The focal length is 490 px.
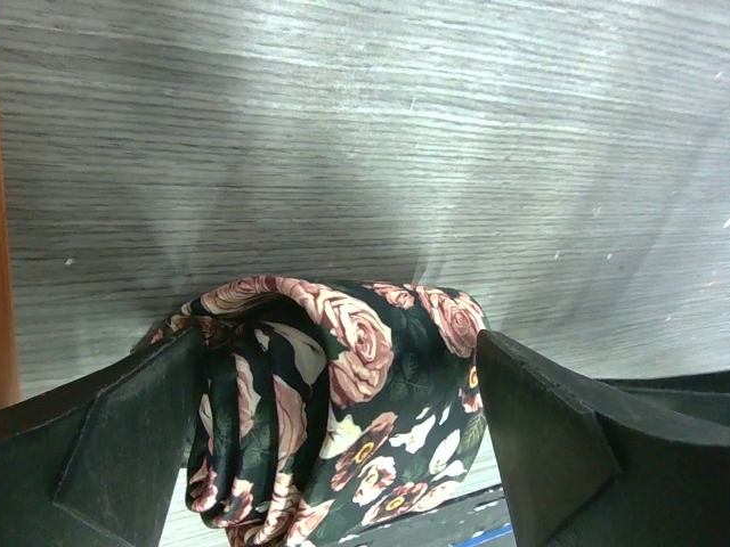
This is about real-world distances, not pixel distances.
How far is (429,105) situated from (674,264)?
182 mm

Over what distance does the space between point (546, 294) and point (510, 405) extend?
0.110 meters

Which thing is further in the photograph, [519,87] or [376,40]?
[519,87]

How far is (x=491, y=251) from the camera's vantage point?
7.30 inches

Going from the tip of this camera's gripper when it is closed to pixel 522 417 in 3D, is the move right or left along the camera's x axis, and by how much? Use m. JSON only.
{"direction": "right", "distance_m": 0.044}

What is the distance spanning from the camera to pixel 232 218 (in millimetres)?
132

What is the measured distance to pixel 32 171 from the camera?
10.5cm

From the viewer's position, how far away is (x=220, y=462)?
4.63 inches

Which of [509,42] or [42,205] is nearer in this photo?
[42,205]

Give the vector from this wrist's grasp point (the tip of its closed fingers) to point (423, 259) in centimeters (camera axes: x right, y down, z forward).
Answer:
(2.9, -2.4, 2.3)

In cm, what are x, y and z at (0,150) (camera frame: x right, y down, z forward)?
(-7.7, -2.6, 10.0)

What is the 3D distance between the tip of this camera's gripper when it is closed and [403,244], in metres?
0.039

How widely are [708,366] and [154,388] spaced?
38.6 cm

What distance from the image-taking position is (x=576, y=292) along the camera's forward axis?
226mm

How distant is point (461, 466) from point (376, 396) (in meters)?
0.058

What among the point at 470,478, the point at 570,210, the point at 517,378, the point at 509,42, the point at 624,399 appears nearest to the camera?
the point at 624,399

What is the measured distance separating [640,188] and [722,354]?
22.7 cm

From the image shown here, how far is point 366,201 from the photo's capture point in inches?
5.83

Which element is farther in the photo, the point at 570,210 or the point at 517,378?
the point at 570,210

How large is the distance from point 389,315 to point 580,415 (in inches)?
2.32

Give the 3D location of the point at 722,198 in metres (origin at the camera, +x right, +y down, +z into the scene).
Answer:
(0.166, -0.035, 0.234)

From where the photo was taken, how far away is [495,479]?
0.310 m

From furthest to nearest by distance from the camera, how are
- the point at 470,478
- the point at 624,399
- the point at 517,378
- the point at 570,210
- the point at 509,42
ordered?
the point at 470,478 > the point at 570,210 > the point at 509,42 > the point at 517,378 > the point at 624,399

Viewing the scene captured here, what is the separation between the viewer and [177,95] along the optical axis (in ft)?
0.358

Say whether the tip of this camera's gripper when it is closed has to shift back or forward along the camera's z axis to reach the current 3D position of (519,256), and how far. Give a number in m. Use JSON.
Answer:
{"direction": "forward", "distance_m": 0.045}

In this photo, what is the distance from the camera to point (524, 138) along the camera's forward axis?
16.1 cm

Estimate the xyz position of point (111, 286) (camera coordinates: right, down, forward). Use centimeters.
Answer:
(-6.7, 0.3, 12.8)
